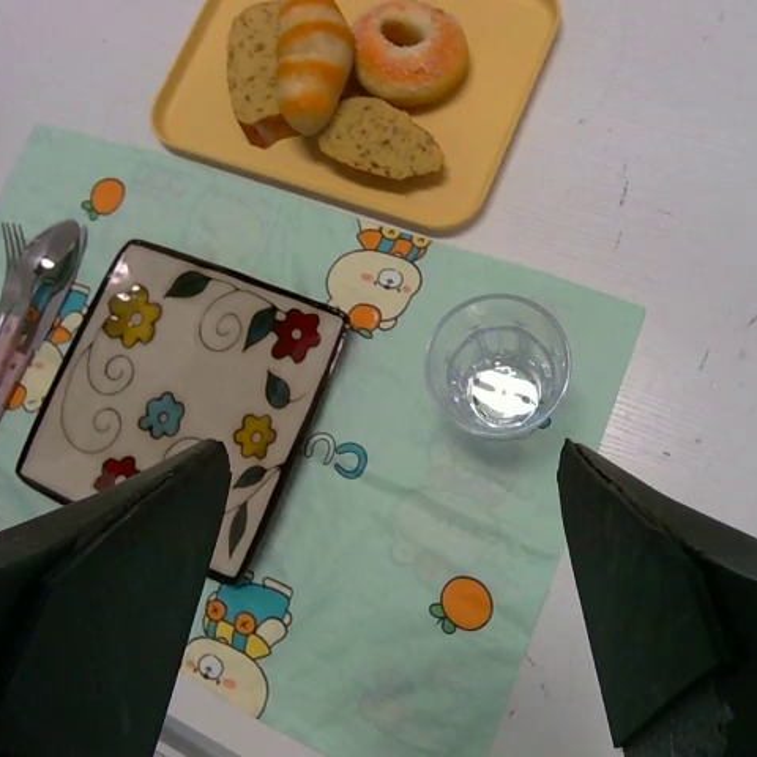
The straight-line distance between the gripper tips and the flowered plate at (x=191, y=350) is 37.3 cm.
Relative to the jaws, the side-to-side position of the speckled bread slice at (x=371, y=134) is 3.2 cm to the left.
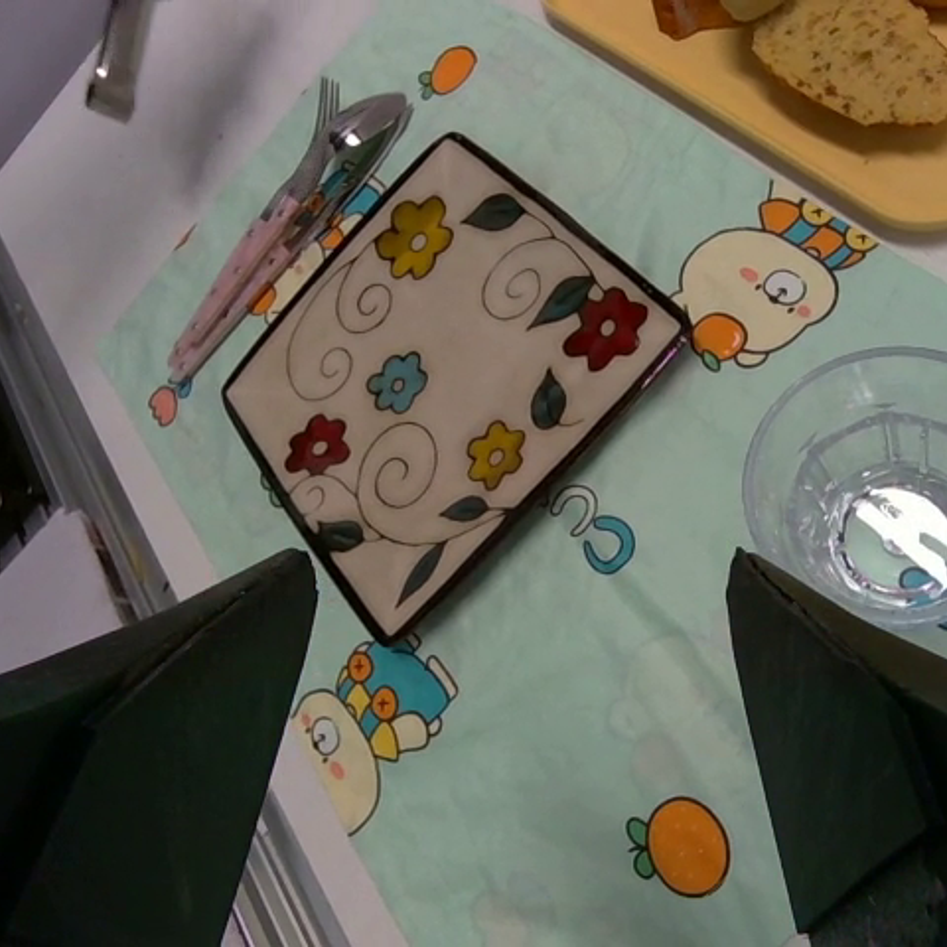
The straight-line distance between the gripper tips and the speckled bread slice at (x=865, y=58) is 30.5 cm.
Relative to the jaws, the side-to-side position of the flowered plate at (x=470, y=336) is 3.9 cm to the left.
